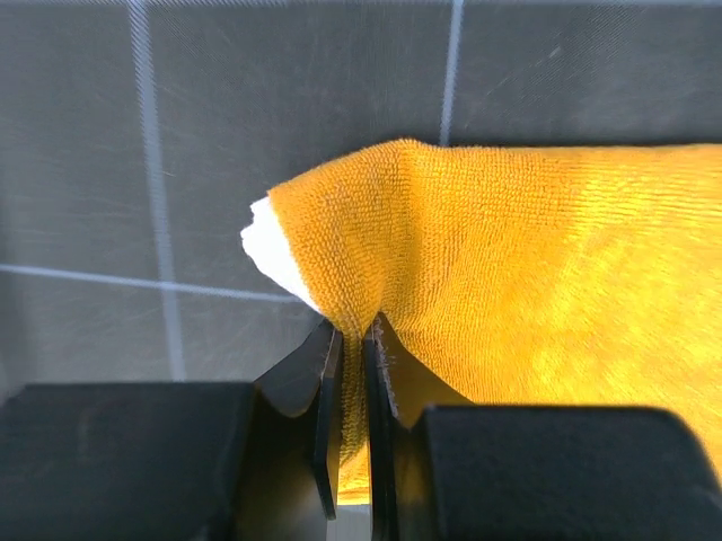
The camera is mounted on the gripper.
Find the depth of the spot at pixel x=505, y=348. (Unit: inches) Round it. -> 6
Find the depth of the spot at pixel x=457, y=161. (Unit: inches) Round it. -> 5
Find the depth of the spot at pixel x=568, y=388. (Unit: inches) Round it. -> 6
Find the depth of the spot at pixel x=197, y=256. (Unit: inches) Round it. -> 7
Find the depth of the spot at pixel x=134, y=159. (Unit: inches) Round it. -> 7
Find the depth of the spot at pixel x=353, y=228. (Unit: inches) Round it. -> 5
